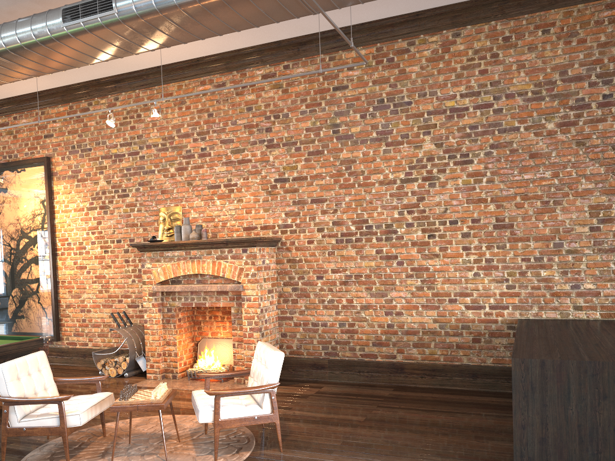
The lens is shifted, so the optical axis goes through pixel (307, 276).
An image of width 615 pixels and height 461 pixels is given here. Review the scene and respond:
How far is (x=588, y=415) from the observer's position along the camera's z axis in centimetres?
370

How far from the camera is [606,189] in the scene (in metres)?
5.63

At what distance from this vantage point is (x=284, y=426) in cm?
516

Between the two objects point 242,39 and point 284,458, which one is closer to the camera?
point 284,458

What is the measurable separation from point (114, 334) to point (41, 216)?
236cm

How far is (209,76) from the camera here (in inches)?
292

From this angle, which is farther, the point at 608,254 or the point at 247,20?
the point at 608,254

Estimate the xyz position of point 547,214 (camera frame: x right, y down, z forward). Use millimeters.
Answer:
(2639, -676, 5859)

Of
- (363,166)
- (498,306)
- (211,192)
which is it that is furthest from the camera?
(211,192)

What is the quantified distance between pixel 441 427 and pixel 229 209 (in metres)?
4.09

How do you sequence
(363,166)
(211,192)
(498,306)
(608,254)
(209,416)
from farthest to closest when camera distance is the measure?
(211,192)
(363,166)
(498,306)
(608,254)
(209,416)

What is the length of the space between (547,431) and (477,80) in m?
4.04

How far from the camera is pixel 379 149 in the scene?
6.54 meters

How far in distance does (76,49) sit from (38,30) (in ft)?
1.13

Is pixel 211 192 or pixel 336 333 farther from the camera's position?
pixel 211 192

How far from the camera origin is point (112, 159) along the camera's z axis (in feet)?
26.8

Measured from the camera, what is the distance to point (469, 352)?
20.5ft

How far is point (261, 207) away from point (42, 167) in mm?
4039

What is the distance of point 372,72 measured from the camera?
21.4ft

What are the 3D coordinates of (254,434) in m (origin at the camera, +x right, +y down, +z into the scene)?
(-0.49, 1.48, 4.95)

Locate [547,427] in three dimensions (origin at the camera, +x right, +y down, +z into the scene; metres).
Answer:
(1.71, 1.08, 3.81)

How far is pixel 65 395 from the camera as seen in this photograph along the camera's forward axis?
4.29 metres

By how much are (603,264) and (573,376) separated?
2477 millimetres
